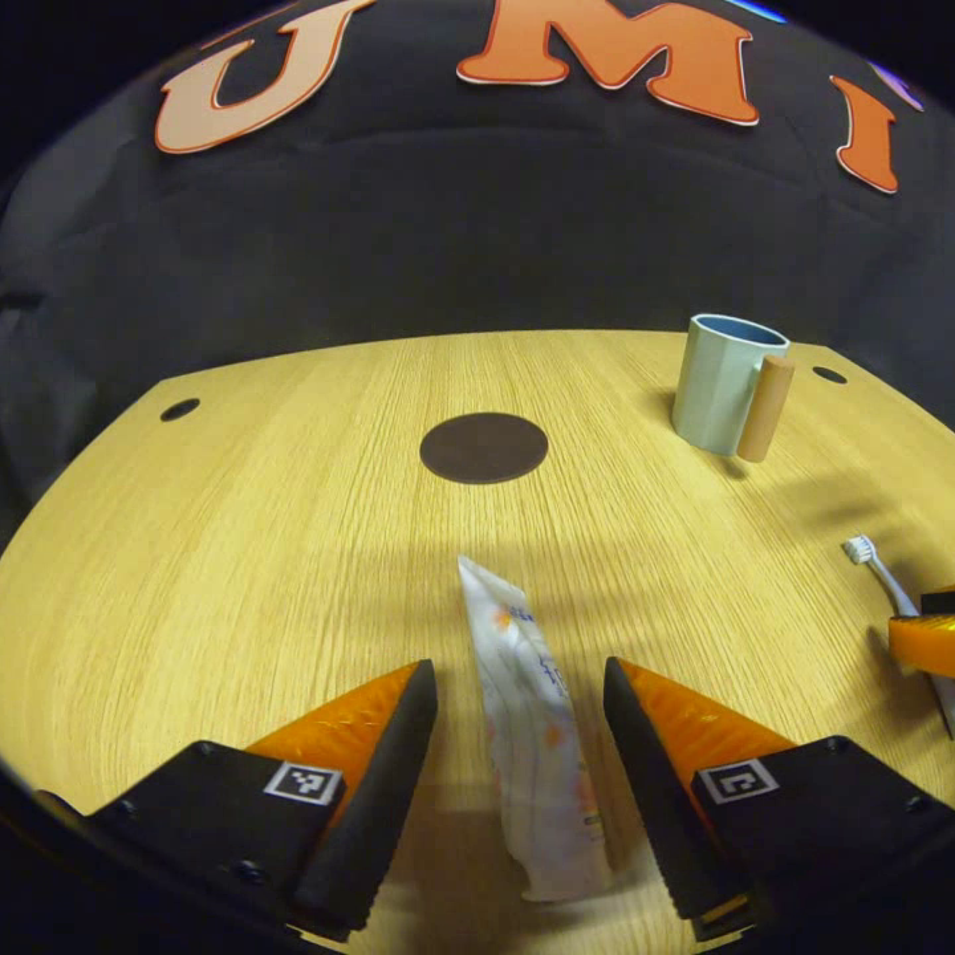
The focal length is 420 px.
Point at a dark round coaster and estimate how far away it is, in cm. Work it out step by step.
Pixel: (482, 446)
Edges: (419, 448), (548, 448)
Apparent span = 548 - 419 = 129 px
Actual span ~ 9.9 cm
Depth = focal length * actual span / apparent span = 420 * 9.9 / 129 = 32.2 cm
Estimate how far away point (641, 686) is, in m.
0.125
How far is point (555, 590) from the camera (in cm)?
21.7
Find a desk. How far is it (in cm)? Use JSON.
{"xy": [228, 529], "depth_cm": 24.5}
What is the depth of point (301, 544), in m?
0.238
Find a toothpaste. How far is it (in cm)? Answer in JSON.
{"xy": [532, 744], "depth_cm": 13.8}
